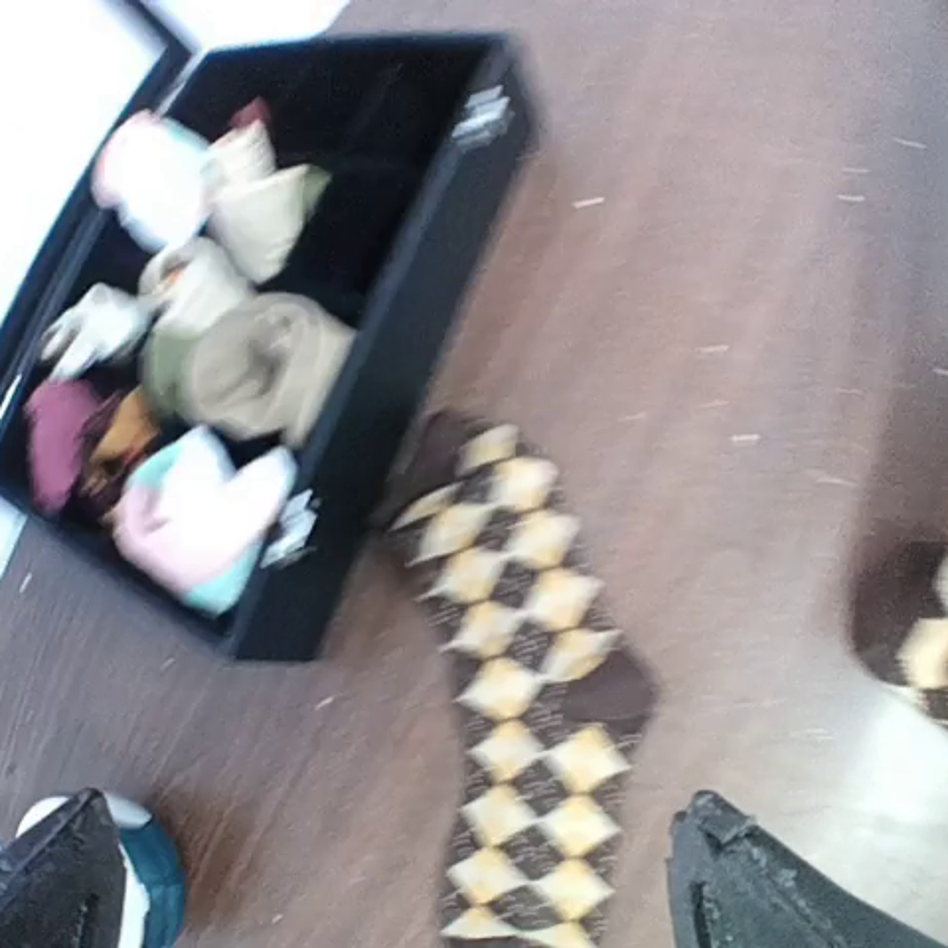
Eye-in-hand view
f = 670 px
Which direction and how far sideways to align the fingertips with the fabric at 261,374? Left 0.063 meters
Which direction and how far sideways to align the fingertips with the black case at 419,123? Right 0.012 meters
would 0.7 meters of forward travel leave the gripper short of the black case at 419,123 No
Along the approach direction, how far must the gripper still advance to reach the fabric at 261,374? 0.233 meters
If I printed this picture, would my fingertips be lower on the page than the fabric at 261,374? Yes
